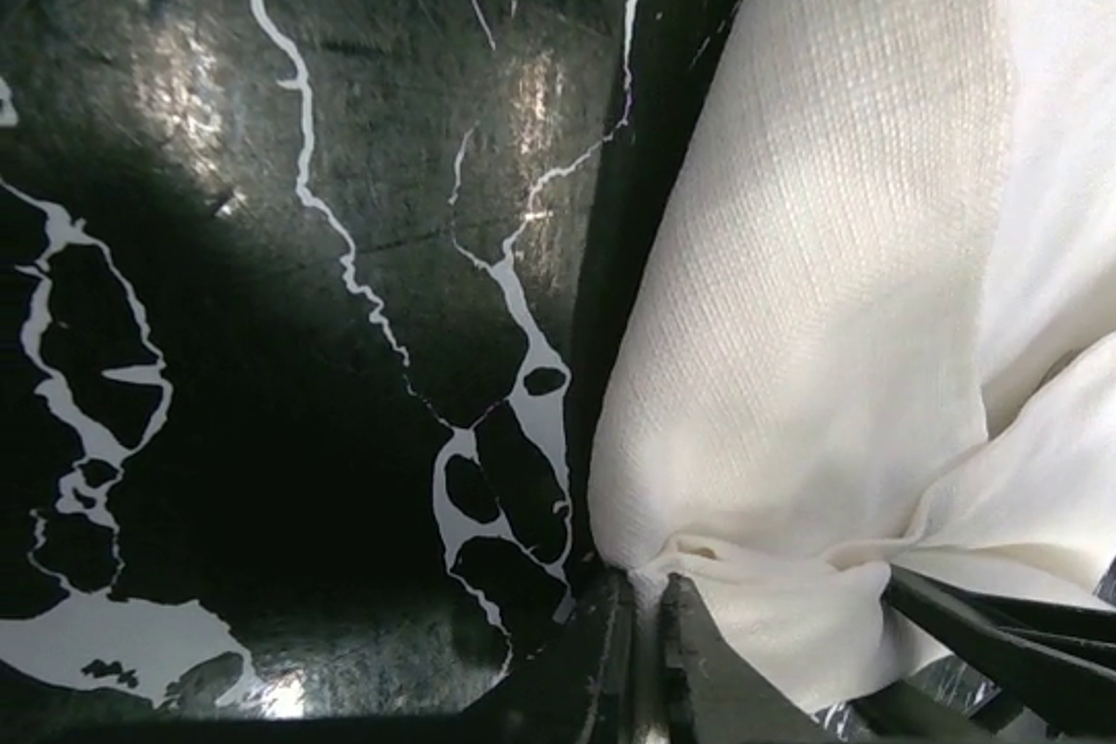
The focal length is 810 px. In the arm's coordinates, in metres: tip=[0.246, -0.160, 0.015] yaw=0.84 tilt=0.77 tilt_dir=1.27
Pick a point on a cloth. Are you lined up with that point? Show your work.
Cloth: pixel (974, 219)
Where the gripper would land, going straight down: (652, 589)
Error right in the image: about 0.061 m
Error up in the image: about 0.061 m
Image right, in the arm's axes = (cos(yaw), sin(yaw)) = (cos(0.84), sin(0.84)) = (0.667, 0.745)
Image up, in the arm's axes = (-sin(yaw), cos(yaw)) = (-0.745, 0.667)
Move = error right * image right + error up * image up = 0.061 * (0.667, 0.745) + 0.061 * (-0.745, 0.667) = (-0.005, 0.086) m
Goal = tip + move = (0.246, -0.160) + (-0.005, 0.086) = (0.241, -0.074) m
Length of the move = sqrt((-0.005)^2 + 0.086^2) = 0.086 m
Lined up (within 0.02 m)? 0.086 >= 0.02, so no
